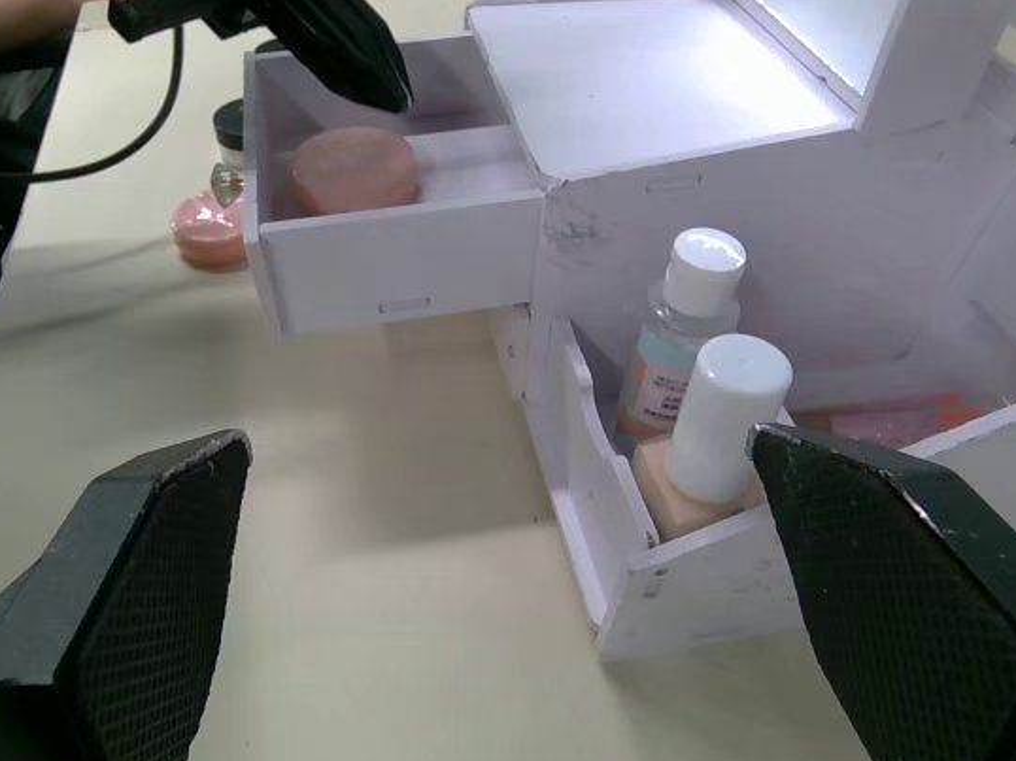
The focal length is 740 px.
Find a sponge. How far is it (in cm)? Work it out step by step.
Position in the image: (354, 170)
Edge pixels: (294, 176), (416, 162)
Span in the image = sqrt((416 - 294)**2 + (176 - 162)**2) = 123 px
Real span ~ 5.3 cm
Depth = focal length * real span / span in the image = 740 * 5.3 / 123 = 31.9 cm
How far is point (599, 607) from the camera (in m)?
0.258
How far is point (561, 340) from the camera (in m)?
0.275
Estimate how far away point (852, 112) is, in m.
0.268
